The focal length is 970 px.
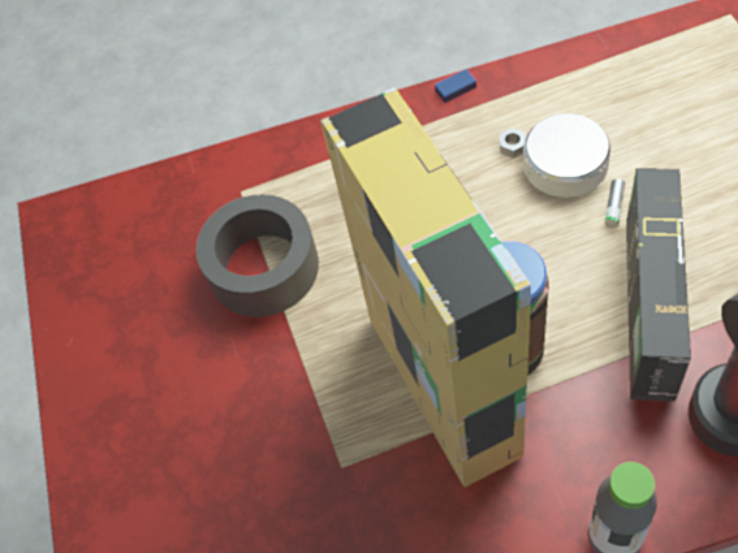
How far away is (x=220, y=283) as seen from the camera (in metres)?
0.906

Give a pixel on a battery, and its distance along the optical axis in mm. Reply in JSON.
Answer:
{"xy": [615, 203], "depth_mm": 939}

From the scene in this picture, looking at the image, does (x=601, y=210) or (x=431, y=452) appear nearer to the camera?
(x=431, y=452)

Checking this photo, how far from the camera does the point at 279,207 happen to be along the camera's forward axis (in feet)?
3.095

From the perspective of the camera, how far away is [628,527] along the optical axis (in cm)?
70.4

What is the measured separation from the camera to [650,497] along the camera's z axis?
680mm

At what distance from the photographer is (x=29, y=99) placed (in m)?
2.037

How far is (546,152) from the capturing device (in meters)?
0.955

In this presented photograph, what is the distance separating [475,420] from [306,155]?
0.422m

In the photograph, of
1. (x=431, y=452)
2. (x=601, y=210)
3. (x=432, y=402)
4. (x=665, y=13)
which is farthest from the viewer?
(x=665, y=13)

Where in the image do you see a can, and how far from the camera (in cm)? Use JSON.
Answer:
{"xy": [566, 155], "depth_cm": 95.0}

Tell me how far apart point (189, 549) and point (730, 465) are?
0.462m

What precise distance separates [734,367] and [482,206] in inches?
12.63

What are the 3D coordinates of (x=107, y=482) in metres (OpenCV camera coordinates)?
(-0.234, 0.184, 0.871)

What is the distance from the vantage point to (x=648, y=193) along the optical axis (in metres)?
0.856

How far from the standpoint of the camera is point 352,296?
938 mm

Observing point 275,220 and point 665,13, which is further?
point 665,13

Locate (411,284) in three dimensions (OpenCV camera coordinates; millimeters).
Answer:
(28, 5, 626)

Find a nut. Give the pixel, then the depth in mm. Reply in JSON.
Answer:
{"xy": [509, 137], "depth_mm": 1006}

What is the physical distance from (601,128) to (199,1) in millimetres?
1386
